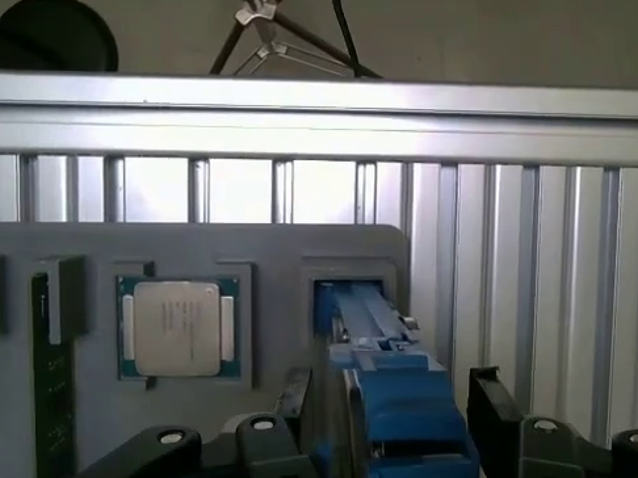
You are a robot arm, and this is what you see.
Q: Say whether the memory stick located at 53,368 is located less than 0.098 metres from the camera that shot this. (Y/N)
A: N
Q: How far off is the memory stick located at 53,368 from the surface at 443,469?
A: 0.192 metres
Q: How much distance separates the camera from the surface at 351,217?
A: 0.246 metres
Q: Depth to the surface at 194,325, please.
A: 0.231 metres
